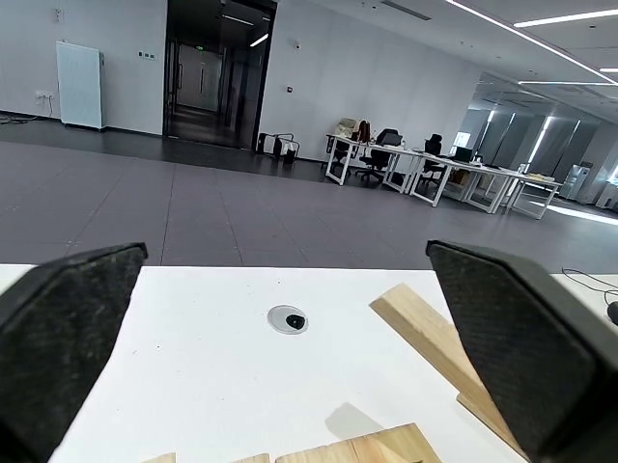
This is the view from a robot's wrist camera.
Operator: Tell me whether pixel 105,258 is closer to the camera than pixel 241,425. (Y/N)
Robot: Y
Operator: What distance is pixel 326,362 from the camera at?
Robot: ~364 millimeters
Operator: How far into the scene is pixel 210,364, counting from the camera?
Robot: ~325 millimeters
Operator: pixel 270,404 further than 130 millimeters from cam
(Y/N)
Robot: Y
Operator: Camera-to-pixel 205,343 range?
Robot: ~350 millimeters
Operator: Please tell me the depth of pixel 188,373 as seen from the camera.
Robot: ~309 millimeters
